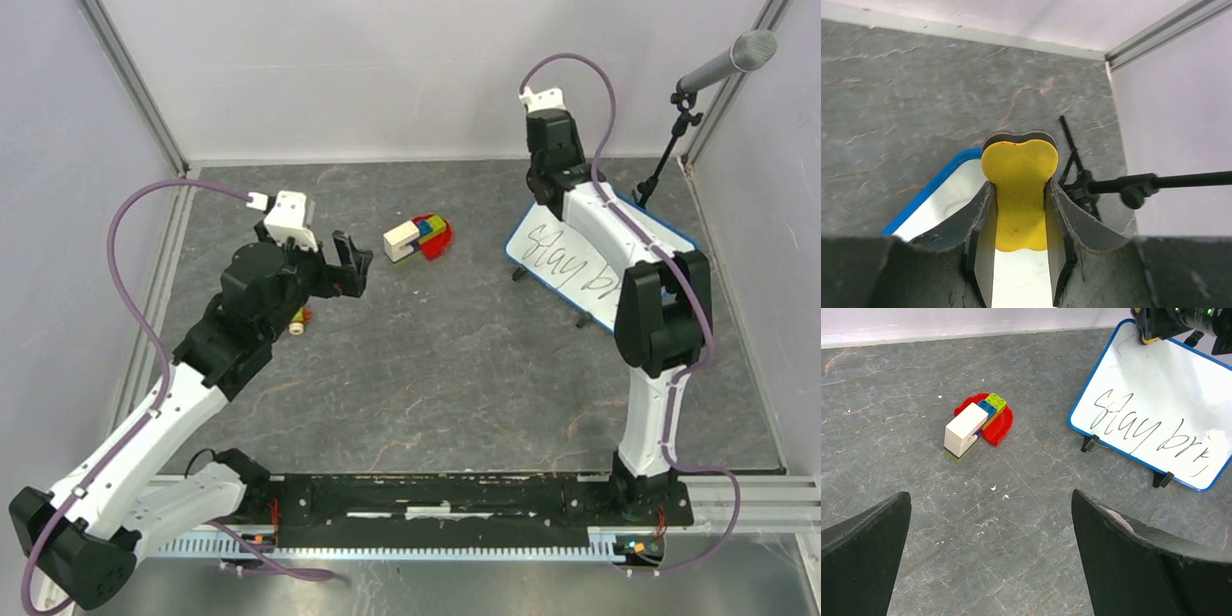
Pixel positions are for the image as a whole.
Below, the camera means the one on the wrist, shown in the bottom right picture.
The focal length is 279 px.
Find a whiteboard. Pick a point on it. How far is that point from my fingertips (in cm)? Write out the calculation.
Where the fingertips would meet: pixel (990, 497), depth ~ 14.9 cm
Whiteboard: pixel (1160, 417), depth ~ 50.0 cm
Ahead = object depth - fingertip depth = 50.0 - 14.9 = 35.1 cm
Right of the fingertips ~ 30.4 cm
Down from the fingertips ~ -10.0 cm
Distance = sqrt(ahead**2 + right**2 + down**2) = sqrt(35.1**2 + 30.4**2 + (-10.0)**2) = 47.5 cm
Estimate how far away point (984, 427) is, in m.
0.465
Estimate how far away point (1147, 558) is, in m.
0.076
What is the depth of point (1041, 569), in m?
0.416
